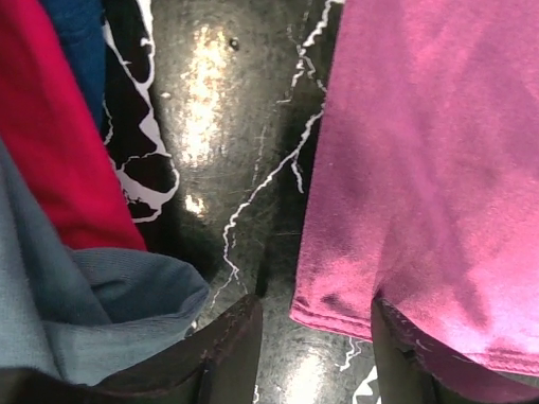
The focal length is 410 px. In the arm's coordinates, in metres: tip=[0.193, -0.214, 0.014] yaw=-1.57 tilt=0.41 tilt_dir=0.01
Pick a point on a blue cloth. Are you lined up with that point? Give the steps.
Blue cloth: at (75, 16)
Where the gripper would land: (318, 300)
Offset right in the image ≈ -0.061 m
Offset up in the image ≈ 0.091 m
Image right, in the arm's axes = (cos(yaw), sin(yaw)) = (cos(-1.57), sin(-1.57)) = (0.001, -1.000)
Image up, in the arm's axes = (-sin(yaw), cos(yaw)) = (1.000, 0.001)
Move = offset right * image right + offset up * image up = -0.061 * (0.001, -1.000) + 0.091 * (1.000, 0.001) = (0.091, 0.061) m
Target = tip + move = (0.193, -0.214) + (0.091, 0.061) = (0.284, -0.153) m
Distance to move = sqrt(0.091^2 + 0.061^2) = 0.110 m
Lined up (within 0.02 m)? 0.110 >= 0.02, so no
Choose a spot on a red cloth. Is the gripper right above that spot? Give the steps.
Red cloth: at (42, 120)
Where the gripper would land: (318, 300)
Offset right in the image ≈ -0.069 m
Offset up in the image ≈ 0.067 m
Image right, in the arm's axes = (cos(yaw), sin(yaw)) = (cos(-1.57), sin(-1.57)) = (0.001, -1.000)
Image up, in the arm's axes = (-sin(yaw), cos(yaw)) = (1.000, 0.001)
Move = offset right * image right + offset up * image up = -0.069 * (0.001, -1.000) + 0.067 * (1.000, 0.001) = (0.067, 0.069) m
Target = tip + move = (0.193, -0.214) + (0.067, 0.069) = (0.260, -0.145) m
Distance to move = sqrt(0.067^2 + 0.069^2) = 0.096 m
Lined up (within 0.02 m)? 0.096 >= 0.02, so no
